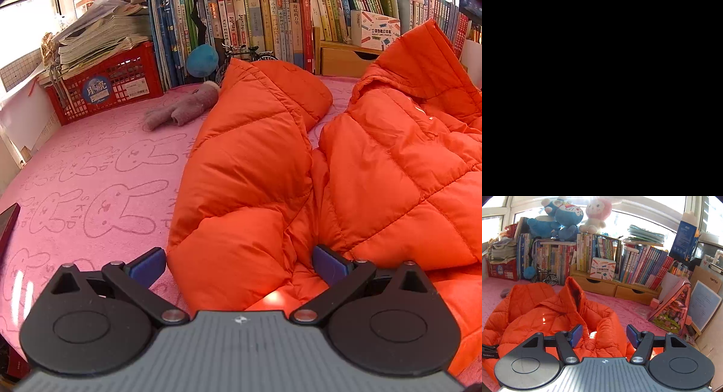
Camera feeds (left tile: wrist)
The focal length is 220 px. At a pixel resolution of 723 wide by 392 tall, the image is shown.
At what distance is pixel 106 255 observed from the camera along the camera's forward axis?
169 millimetres

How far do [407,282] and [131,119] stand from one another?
0.454 m

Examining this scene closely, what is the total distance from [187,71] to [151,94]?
98 millimetres

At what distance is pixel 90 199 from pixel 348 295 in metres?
0.272

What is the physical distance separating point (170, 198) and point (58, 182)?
22.4cm

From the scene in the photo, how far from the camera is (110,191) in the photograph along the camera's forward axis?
23.0 centimetres

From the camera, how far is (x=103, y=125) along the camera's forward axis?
1.271ft

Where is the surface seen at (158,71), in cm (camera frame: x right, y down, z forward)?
(-18.7, -27.9, 42.5)

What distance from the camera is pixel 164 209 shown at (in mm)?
202

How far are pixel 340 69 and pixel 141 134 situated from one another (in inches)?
17.29

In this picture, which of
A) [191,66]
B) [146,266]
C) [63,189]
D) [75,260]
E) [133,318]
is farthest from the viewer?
[191,66]

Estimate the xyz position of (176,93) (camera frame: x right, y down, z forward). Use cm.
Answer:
(-14.4, -22.0, 44.1)

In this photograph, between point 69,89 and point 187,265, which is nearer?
point 187,265

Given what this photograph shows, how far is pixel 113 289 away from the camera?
7.4cm

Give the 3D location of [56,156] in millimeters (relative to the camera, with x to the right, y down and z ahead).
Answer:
(-369, -76, 329)

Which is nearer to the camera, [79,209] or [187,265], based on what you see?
[187,265]

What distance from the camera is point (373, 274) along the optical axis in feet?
0.260

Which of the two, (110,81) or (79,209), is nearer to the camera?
(79,209)

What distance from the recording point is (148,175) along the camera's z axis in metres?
0.241

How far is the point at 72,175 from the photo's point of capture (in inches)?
10.61

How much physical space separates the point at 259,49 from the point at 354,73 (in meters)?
0.233

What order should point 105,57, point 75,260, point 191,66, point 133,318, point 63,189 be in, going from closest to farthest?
point 133,318 → point 75,260 → point 63,189 → point 105,57 → point 191,66

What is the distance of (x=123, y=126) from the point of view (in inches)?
14.16
